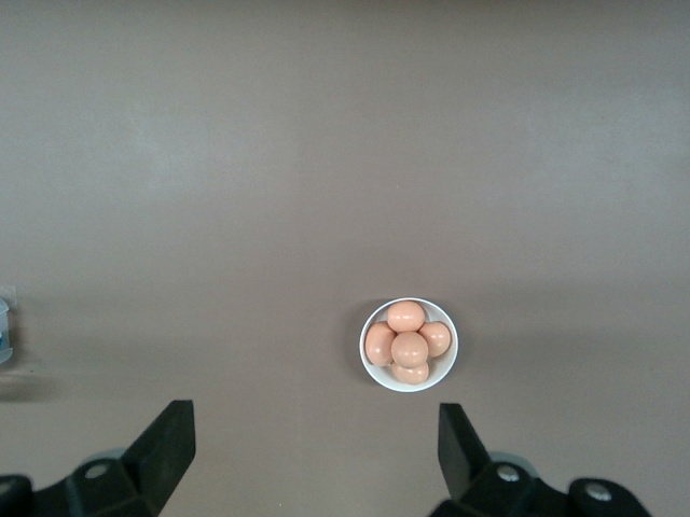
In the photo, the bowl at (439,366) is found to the right of the gripper.
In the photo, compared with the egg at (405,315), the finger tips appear lower.
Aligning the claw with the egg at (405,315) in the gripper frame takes 83 millimetres to the right and 44 millimetres down.
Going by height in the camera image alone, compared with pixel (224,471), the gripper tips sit higher.
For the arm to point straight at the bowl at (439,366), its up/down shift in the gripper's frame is 113 millimetres down.
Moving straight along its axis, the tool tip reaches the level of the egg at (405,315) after 329 millimetres.
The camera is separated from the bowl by 516 millimetres.
